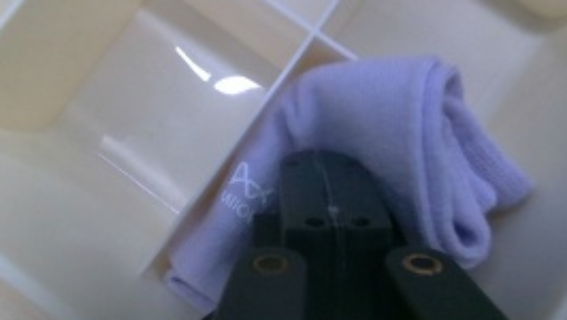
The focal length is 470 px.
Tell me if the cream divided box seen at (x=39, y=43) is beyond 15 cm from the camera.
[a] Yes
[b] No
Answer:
b
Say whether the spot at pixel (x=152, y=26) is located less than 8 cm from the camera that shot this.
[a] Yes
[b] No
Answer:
b
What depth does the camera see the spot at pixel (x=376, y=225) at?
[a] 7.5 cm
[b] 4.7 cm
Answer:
a
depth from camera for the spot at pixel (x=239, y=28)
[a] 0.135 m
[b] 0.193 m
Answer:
a
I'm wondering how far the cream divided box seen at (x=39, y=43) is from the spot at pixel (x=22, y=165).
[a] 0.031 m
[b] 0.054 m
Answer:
a
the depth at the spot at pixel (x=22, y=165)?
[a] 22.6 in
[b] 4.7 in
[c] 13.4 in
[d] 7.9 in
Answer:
b
